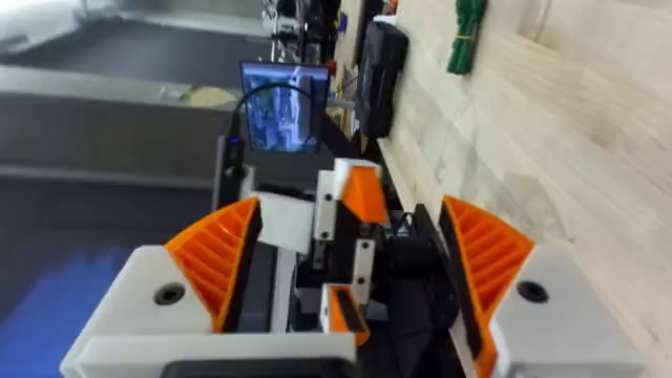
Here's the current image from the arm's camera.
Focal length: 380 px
The spot at (559,207) closer than 20 centimetres to the lens?
A: No
B: Yes
Answer: A: No
Taking the spot at (607,133) as the reference, how far behind it is the spot at (213,100) in depth?
A: 176.1 centimetres
B: 267.5 centimetres
Answer: B: 267.5 centimetres
From this vantage point, how far off is the spot at (432,74)?
A: 137.4 centimetres
B: 30.1 centimetres
C: 64.4 centimetres
Answer: C: 64.4 centimetres
